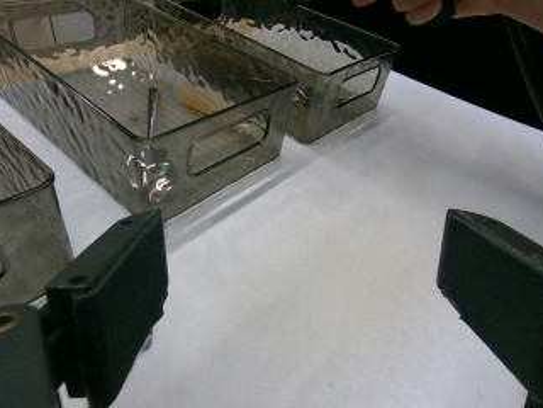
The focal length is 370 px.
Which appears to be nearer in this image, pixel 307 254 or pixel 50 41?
pixel 307 254

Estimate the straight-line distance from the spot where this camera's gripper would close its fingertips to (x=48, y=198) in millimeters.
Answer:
138

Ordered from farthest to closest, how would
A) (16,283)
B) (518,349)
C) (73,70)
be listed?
(73,70), (16,283), (518,349)

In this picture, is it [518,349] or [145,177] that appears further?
[145,177]

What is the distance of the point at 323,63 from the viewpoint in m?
0.488

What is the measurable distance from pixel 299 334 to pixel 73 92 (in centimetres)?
21.2

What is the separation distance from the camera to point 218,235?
27.1 centimetres

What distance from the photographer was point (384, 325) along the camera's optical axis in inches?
9.23

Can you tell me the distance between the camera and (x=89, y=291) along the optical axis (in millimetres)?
63

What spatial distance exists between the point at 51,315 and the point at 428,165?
15.02 inches

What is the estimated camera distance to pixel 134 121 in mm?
359

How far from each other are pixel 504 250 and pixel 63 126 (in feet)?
0.987

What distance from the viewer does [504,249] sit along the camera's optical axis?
7.8 cm

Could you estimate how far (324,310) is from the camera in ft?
0.777

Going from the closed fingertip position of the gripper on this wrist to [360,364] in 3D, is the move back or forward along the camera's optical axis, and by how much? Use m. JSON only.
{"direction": "forward", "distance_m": 0.099}

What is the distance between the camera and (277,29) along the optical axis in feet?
1.691

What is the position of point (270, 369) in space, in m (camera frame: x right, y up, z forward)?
(0.000, -0.092, 0.203)

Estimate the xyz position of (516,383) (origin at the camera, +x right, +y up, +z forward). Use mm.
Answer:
(147, -108, 217)

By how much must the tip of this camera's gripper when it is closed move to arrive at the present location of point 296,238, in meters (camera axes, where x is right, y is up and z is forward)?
(0.008, -0.019, 0.166)

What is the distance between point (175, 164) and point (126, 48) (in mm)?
283

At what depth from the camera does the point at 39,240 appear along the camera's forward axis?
0.624ft

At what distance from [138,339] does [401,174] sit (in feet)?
1.080

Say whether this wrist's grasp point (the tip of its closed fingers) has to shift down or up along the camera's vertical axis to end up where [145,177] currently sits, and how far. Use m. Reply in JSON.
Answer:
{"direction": "up", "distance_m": 0.024}

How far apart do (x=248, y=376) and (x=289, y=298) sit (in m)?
0.057

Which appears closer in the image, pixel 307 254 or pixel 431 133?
pixel 307 254

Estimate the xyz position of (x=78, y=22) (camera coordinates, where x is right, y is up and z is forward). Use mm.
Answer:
(-207, 194, 395)

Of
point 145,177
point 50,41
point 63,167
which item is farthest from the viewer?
point 50,41
